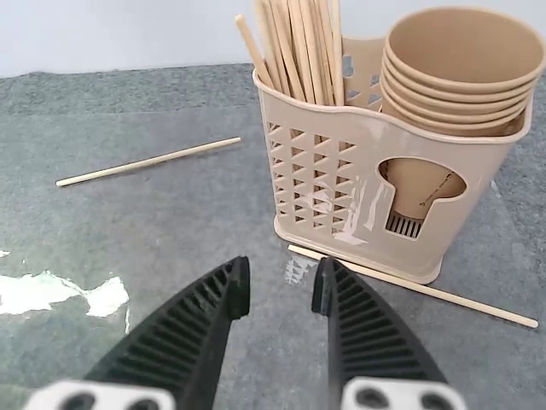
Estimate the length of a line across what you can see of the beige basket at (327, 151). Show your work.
True span ≈ 13.6 cm
Edge pixels: (261, 109), (478, 199)
Span in the image = sqrt((478 - 261)^2 + (199 - 109)^2) = 235 px
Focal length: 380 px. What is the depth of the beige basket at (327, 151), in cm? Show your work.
Depth = focal length * true span / span in the image = 380 * 13.6 / 235 = 22.0 cm
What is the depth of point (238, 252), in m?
0.333
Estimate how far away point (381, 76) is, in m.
0.206
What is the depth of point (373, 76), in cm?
26.1
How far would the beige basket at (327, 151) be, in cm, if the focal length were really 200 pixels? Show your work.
Depth = focal length * true span / span in the image = 200 * 13.6 / 235 = 11.6 cm
